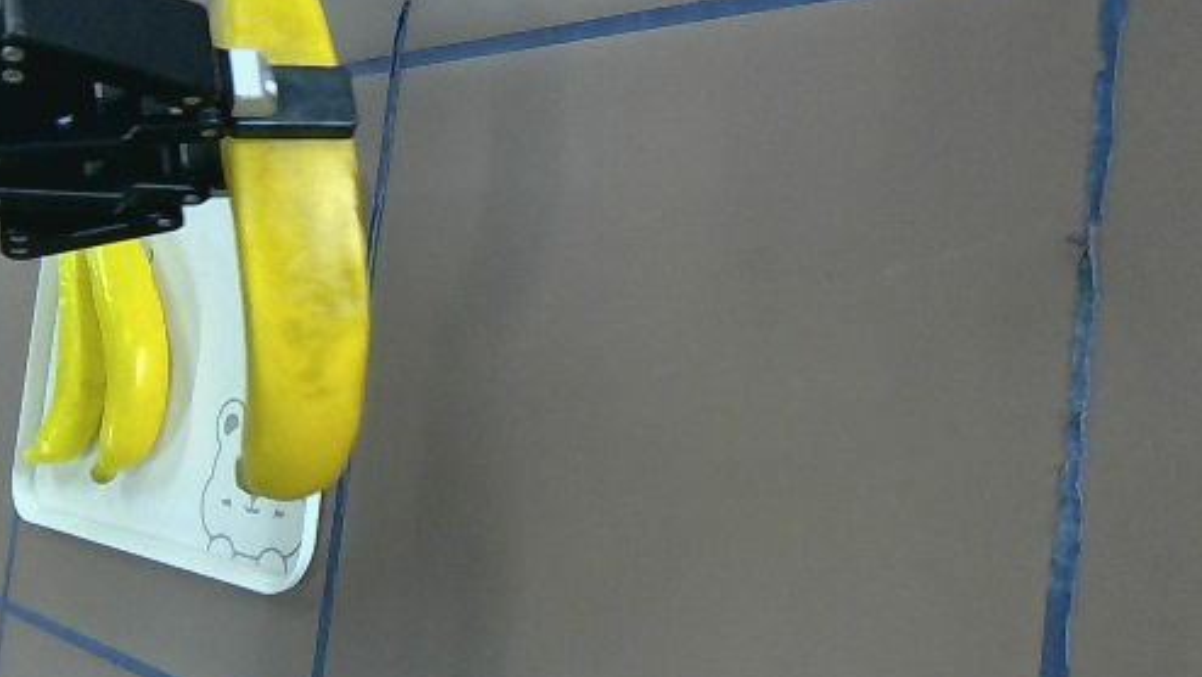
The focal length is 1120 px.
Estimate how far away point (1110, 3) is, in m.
0.41
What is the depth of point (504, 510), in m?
0.57
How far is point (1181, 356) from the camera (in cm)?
37.9
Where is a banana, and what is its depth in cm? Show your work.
Position in the image: (66, 432)
Opposite edges: (57, 461), (89, 286)
Size in pixels = √((89 - 57)² + (461 - 286)²) = 178 px
Actual size ≈ 13.1 cm
Depth = focal length × actual size / size in pixels = 1120 × 13.1 / 178 = 82.4 cm
